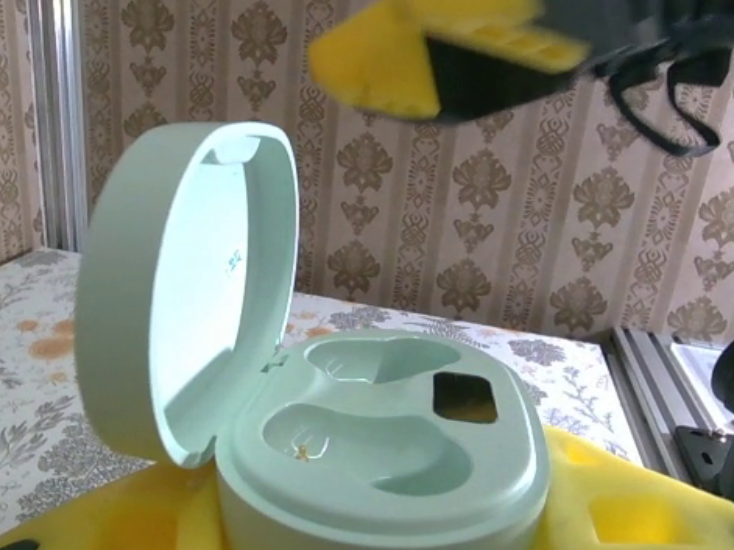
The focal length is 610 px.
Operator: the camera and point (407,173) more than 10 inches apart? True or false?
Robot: true
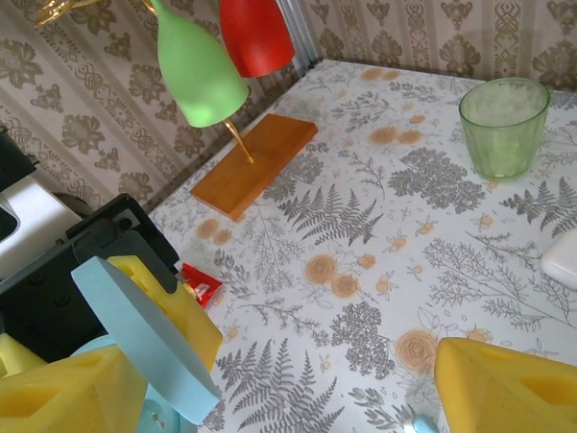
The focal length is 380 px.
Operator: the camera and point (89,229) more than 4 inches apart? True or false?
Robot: true
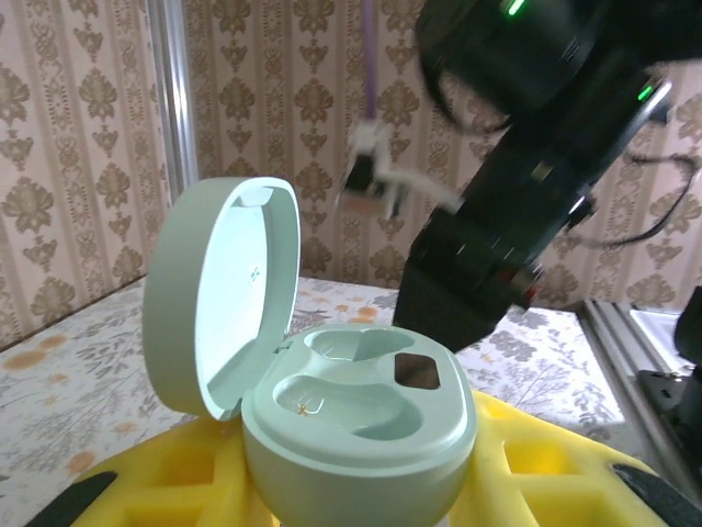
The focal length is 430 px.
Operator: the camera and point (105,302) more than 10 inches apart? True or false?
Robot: true
